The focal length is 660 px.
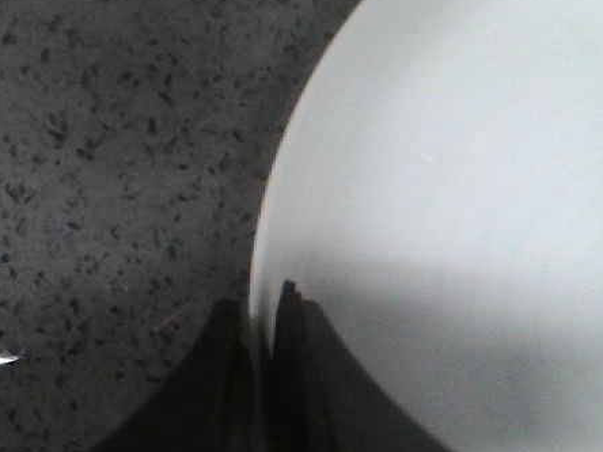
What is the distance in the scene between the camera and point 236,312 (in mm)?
113

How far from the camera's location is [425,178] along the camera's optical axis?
0.140 meters

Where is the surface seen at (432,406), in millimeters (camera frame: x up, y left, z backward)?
(-37, -27, -140)

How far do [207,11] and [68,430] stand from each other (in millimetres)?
88

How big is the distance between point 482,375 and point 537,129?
53mm

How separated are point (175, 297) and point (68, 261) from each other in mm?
22

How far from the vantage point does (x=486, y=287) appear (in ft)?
0.469

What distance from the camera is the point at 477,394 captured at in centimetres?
14.2

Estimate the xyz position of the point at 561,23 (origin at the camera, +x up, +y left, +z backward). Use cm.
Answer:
(4.3, -5.5, -14.3)

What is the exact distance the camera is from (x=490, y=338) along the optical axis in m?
0.143

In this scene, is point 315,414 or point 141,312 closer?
point 315,414

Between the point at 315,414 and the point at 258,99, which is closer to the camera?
the point at 315,414

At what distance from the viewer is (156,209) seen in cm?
13.4

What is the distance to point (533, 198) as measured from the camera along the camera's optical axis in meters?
0.144

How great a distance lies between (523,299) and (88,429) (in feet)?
0.303

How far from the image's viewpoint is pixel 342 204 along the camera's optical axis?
137 mm

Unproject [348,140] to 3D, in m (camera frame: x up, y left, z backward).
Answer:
(0.018, -0.010, -0.137)

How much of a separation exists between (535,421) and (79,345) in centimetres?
9.5

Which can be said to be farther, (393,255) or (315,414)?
(393,255)

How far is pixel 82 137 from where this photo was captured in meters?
0.132
